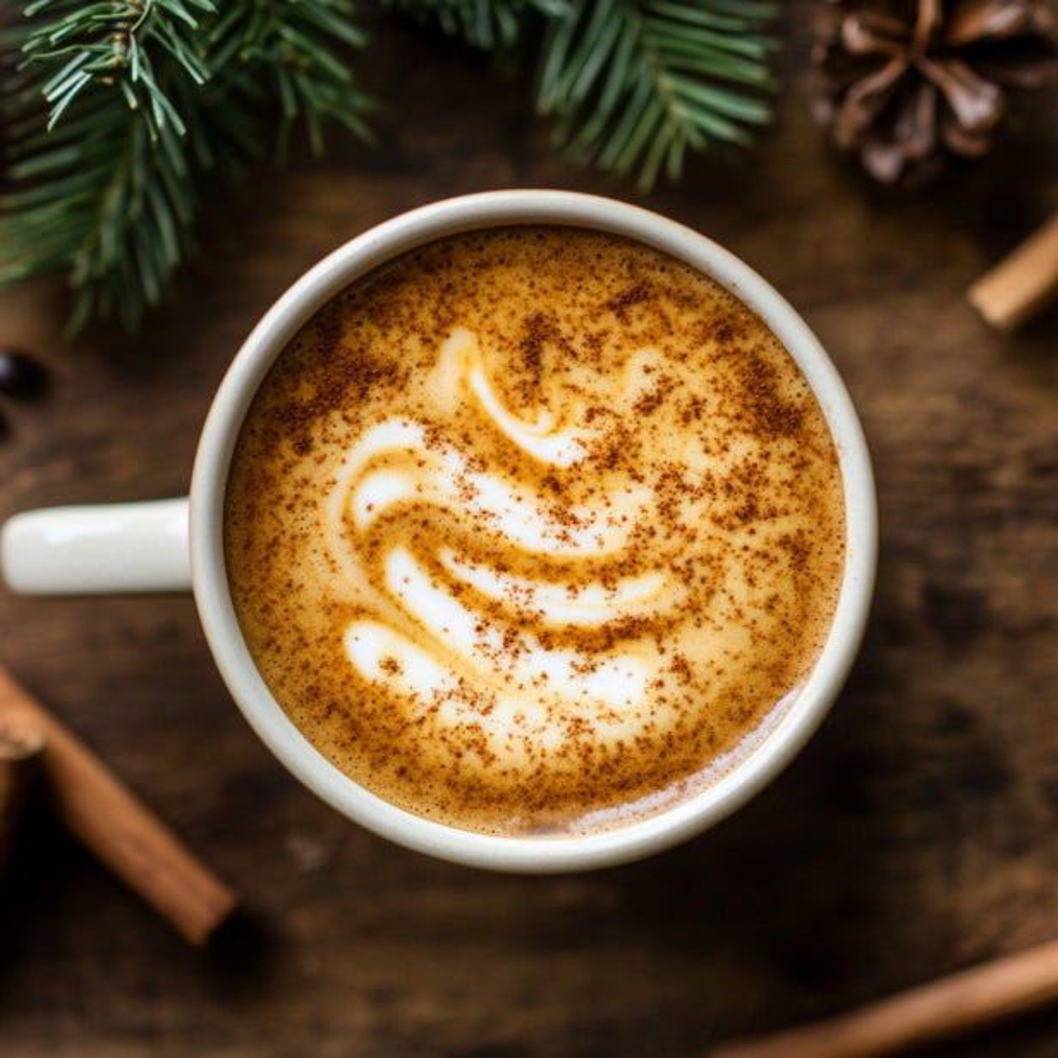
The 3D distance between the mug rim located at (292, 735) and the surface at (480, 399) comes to 2 in.
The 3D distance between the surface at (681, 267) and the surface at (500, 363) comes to 1 in.
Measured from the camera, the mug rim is 10 in away.
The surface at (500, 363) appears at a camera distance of 10 in.
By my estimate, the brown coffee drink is 10 in from the camera.
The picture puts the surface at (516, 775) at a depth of 10 in.
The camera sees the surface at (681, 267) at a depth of 10 in.
